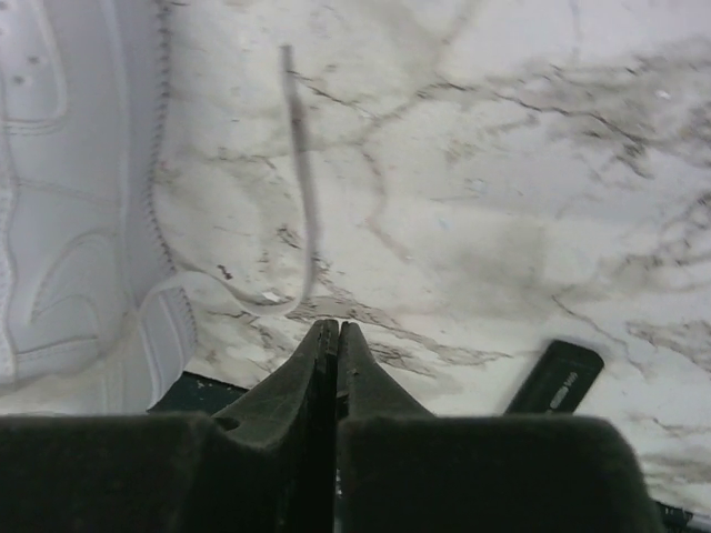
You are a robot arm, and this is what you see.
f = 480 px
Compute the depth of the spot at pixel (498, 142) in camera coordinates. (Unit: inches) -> 6.6 in
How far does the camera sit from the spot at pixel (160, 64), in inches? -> 7.1 in
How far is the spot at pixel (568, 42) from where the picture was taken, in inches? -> 5.6 in
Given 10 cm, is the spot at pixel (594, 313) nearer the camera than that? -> No
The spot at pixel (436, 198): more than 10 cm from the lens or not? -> Yes
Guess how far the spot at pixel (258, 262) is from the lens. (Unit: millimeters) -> 234 mm
